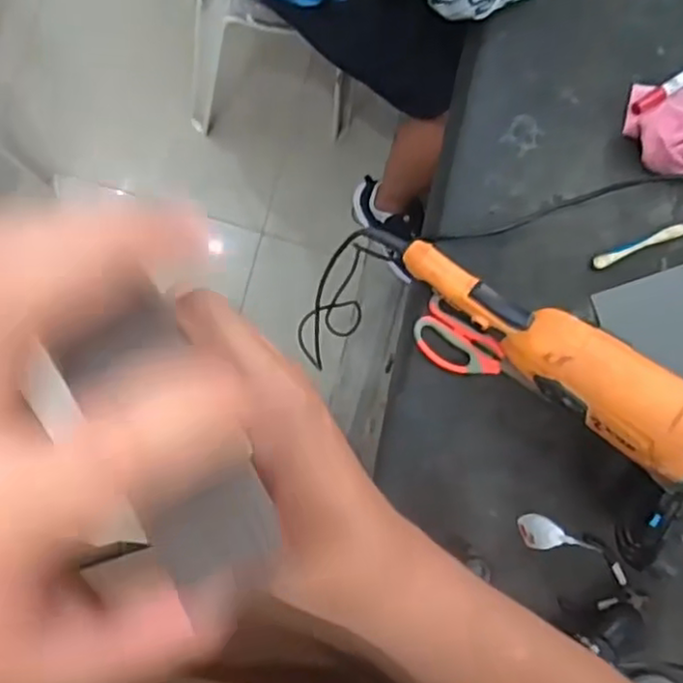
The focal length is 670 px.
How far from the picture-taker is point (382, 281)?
4.712 feet

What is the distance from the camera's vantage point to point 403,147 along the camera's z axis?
132.2 centimetres

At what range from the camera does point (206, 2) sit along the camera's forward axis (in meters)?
1.16

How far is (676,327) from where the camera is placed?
0.87 metres

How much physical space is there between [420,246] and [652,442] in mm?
290

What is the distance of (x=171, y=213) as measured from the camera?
4.955 feet

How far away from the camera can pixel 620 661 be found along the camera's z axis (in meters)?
0.68

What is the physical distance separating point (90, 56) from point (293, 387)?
4.859ft

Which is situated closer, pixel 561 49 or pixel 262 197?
pixel 561 49

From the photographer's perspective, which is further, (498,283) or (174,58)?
(174,58)

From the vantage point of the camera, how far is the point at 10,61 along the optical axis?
1.44 metres

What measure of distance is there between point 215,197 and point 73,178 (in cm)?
31.7

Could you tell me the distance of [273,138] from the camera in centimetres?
148.6

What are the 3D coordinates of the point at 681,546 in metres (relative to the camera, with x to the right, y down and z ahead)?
(0.305, 0.186, 0.612)

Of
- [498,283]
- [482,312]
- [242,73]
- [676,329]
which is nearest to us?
[482,312]

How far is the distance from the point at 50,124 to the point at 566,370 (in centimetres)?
127.4

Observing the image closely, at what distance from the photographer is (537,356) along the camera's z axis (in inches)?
25.92

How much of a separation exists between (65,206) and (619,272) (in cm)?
114.7

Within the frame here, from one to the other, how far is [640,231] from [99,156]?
45.19 inches

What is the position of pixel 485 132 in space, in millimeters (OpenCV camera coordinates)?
(160, -233, 785)

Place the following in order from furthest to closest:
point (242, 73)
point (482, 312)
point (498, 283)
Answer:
point (242, 73)
point (498, 283)
point (482, 312)

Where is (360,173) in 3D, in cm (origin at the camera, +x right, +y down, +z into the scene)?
(4.0, -37.8, 155.2)

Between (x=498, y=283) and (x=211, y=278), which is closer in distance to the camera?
(x=498, y=283)
